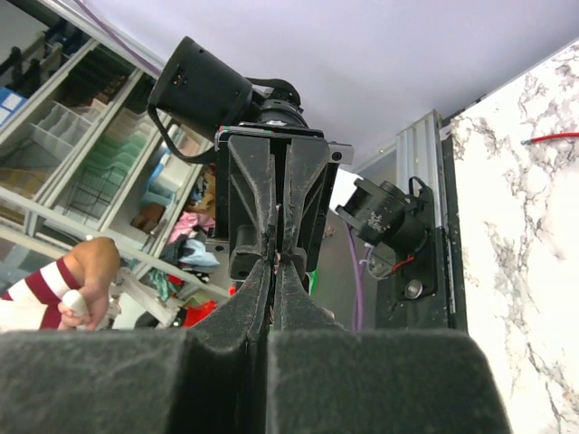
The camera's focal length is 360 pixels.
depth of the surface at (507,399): 0.365 meters
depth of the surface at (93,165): 2.106 meters
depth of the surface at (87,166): 2.087 meters
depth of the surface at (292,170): 0.165 meters
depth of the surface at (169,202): 2.321 meters
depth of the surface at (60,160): 2.007 meters
